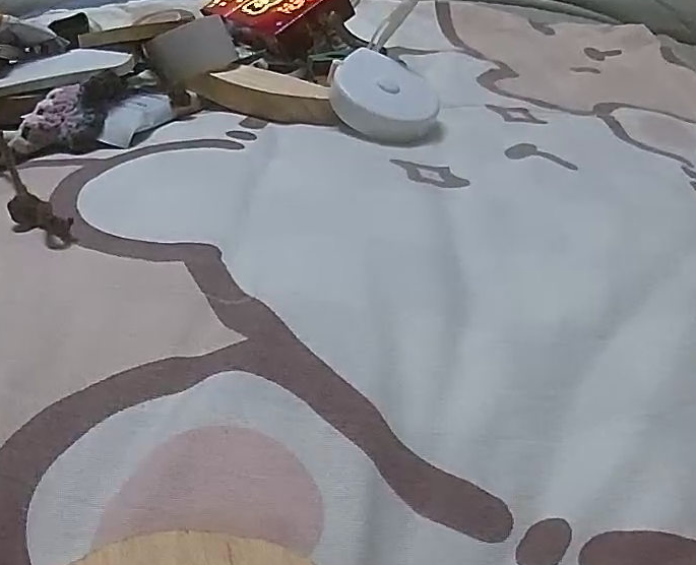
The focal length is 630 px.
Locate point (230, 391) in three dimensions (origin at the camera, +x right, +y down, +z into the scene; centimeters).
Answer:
(-2.7, 2.5, 14.1)

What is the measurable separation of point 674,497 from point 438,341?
0.071m

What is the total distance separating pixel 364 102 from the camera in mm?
281

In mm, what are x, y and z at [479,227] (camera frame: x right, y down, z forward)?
(46, -20, 216)

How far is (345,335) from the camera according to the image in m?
0.161

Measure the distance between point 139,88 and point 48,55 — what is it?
0.070 m

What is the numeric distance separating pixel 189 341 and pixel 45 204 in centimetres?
9.4

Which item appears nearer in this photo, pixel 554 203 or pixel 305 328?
pixel 305 328

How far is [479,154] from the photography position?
27.2 centimetres

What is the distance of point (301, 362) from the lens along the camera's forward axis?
152mm

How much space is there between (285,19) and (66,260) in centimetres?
22.2

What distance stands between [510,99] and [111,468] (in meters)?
0.317

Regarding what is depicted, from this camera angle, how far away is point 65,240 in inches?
7.63

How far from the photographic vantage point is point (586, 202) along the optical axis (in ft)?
0.798

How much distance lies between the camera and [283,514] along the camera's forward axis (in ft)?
0.376

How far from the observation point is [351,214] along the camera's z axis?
0.218m

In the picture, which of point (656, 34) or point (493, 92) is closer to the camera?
point (493, 92)

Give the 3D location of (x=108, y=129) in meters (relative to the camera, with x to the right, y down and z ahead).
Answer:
(-0.106, -0.076, 0.274)

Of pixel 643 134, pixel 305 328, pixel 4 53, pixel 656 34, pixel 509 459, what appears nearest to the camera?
pixel 509 459

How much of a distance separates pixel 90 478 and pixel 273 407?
4.3 cm

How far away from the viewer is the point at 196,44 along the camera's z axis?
30.3 cm

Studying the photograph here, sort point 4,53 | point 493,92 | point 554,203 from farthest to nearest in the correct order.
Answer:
point 493,92
point 4,53
point 554,203

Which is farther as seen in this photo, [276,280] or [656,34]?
[656,34]
